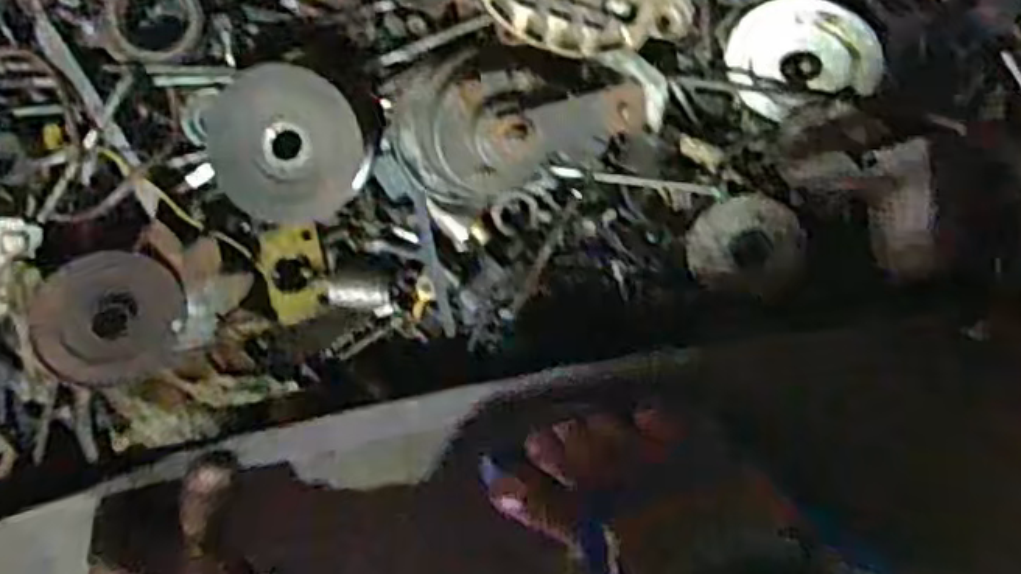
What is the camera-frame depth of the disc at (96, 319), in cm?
48.3
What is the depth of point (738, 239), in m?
0.49
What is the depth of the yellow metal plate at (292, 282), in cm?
50.7
